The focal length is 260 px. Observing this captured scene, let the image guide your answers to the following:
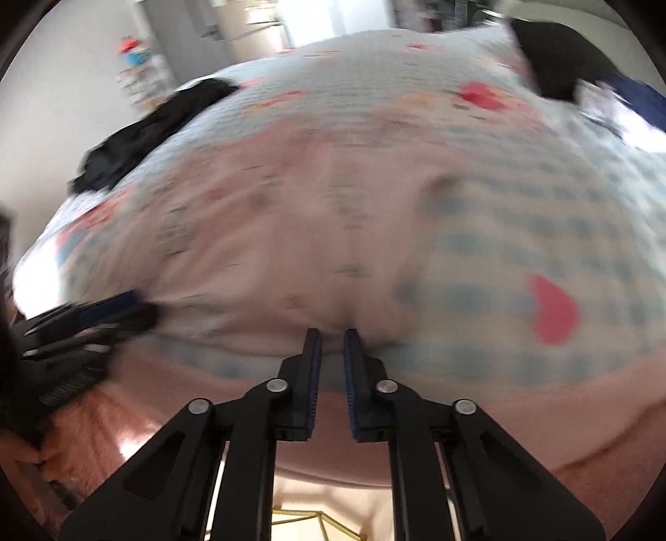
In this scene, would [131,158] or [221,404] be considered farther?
[131,158]

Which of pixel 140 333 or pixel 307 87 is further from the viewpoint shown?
pixel 307 87

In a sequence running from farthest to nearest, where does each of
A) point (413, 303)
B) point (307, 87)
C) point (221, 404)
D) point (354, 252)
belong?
point (307, 87) → point (354, 252) → point (413, 303) → point (221, 404)

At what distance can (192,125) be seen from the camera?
44.5 centimetres

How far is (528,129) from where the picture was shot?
153 mm

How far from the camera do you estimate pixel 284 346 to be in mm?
117

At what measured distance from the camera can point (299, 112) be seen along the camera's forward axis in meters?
0.271

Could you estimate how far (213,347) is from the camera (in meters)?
0.124

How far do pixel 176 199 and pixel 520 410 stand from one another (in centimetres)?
28.5

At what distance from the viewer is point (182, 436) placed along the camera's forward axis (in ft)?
0.174

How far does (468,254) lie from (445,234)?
1.7 cm

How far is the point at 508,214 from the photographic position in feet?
0.351

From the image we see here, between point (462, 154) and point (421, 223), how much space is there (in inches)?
2.87

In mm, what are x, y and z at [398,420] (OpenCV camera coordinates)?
(19, 42, 61)

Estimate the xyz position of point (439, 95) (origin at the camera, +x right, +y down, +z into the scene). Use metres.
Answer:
(0.133, -0.216, 0.238)

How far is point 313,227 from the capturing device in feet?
0.459

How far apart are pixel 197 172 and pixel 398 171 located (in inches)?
8.06

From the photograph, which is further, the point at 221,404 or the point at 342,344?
the point at 342,344

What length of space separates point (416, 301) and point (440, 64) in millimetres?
510

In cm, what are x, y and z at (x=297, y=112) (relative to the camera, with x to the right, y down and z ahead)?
(-4.2, -19.8, 27.3)

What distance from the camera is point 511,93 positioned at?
0.222 meters

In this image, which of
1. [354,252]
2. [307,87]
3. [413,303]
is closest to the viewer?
[413,303]

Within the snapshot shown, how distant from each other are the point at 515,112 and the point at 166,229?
1.207 feet
